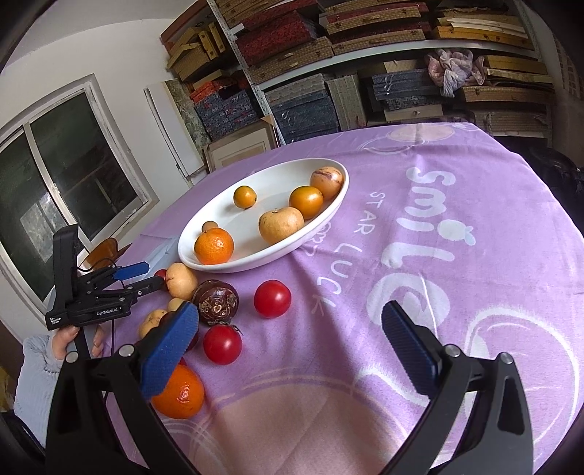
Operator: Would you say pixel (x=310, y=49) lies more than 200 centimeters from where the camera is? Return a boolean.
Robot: false
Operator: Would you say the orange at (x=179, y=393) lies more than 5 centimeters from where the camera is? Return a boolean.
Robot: true
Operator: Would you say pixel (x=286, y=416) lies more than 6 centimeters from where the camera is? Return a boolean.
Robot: true
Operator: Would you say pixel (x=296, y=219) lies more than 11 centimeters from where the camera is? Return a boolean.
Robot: true
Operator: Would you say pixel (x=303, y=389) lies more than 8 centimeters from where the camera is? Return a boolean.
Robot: true
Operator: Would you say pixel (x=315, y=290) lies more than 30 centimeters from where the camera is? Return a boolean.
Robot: false
